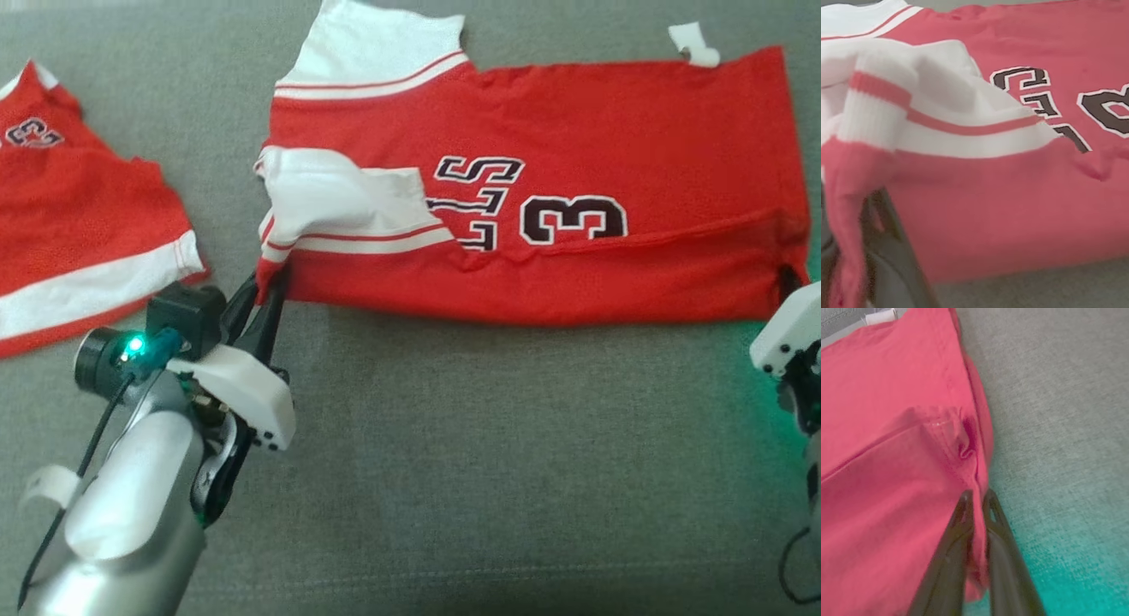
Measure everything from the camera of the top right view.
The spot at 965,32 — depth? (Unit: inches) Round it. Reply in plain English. The range from the camera to the spot at 965,32 is 12 in.
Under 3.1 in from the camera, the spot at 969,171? no
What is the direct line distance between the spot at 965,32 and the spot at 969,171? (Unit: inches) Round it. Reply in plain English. The Euclidean distance from the spot at 965,32 to the spot at 969,171 measures 7 in.
